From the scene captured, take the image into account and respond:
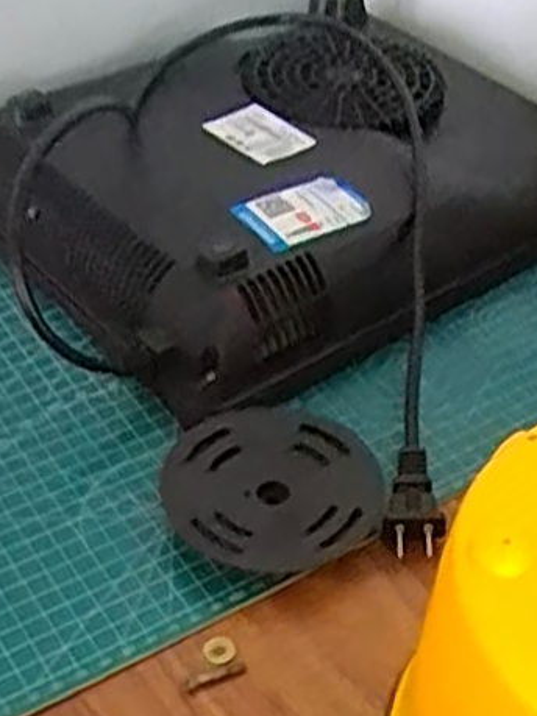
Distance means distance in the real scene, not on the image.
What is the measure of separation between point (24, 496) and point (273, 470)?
0.113 m

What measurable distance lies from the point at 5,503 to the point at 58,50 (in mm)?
414

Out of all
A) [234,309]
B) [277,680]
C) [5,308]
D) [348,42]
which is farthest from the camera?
[348,42]

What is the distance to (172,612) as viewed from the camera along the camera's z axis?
1.377ft

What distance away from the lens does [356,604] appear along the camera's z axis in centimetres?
41.9

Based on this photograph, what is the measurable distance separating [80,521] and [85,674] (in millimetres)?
80

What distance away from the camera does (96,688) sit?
15.60 inches

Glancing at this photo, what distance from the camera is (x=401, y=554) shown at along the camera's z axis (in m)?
0.433

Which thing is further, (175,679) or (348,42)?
(348,42)

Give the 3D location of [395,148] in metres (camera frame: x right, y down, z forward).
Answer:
(0.072, -0.116, 0.594)

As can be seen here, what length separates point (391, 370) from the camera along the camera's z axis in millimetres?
529

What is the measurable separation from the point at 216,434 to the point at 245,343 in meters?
0.053

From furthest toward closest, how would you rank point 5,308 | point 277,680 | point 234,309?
point 5,308, point 234,309, point 277,680

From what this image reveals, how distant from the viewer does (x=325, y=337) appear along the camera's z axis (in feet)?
1.726

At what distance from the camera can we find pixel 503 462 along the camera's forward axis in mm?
322

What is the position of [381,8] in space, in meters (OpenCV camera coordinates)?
(0.081, -0.243, 0.759)

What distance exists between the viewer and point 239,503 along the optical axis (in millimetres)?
450

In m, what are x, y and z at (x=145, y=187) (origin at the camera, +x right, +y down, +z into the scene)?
(-0.071, -0.098, 0.638)

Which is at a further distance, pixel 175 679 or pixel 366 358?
pixel 366 358

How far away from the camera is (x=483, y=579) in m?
0.288

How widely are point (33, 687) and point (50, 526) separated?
83 mm

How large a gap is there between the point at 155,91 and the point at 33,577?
1.091 feet

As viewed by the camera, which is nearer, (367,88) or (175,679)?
(175,679)
